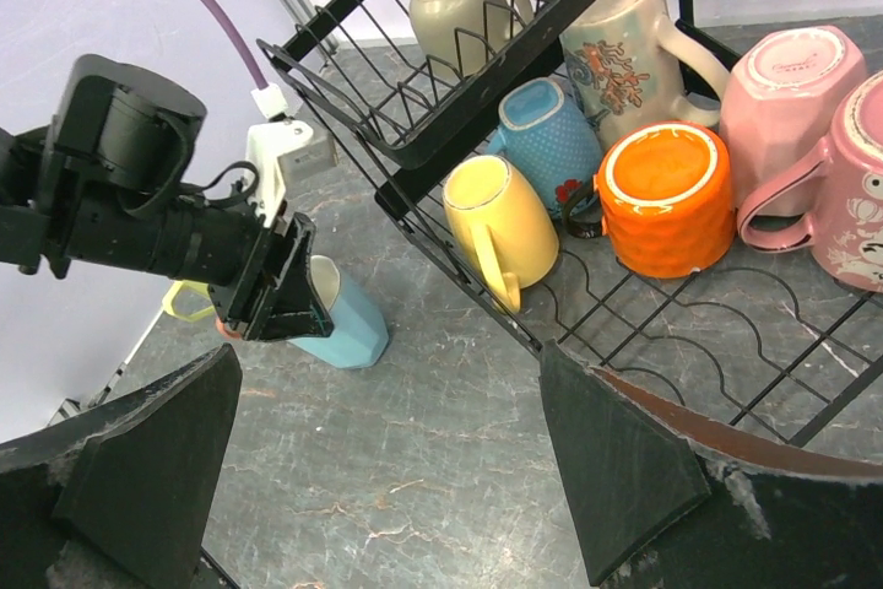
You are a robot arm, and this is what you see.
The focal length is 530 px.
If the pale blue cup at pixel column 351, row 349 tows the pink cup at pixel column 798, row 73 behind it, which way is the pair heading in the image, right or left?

left

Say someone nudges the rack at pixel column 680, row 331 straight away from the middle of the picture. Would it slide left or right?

right

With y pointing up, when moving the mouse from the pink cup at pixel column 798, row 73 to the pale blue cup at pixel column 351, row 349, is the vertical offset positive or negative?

negative

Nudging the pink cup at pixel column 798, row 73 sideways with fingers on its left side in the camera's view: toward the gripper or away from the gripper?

away from the gripper

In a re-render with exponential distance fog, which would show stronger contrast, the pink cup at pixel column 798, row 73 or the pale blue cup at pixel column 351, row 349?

the pink cup

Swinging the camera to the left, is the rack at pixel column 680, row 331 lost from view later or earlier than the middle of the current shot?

earlier

